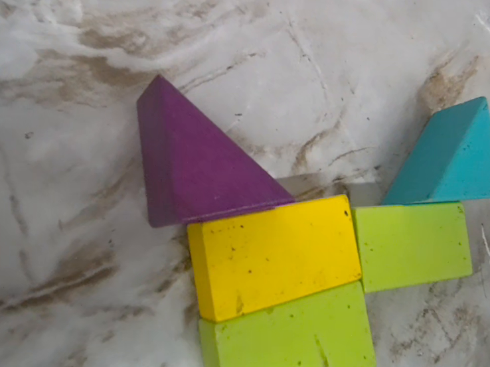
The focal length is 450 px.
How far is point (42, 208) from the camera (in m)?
0.14
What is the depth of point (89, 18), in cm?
15.3
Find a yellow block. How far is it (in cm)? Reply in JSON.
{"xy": [282, 254], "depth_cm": 15.3}
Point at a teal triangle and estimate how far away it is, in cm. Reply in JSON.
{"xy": [451, 165], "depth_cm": 17.7}
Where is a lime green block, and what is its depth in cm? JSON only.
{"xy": [269, 351], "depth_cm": 14.5}
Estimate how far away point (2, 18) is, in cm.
14.1
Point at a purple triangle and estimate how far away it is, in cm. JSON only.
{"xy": [203, 179], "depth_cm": 13.0}
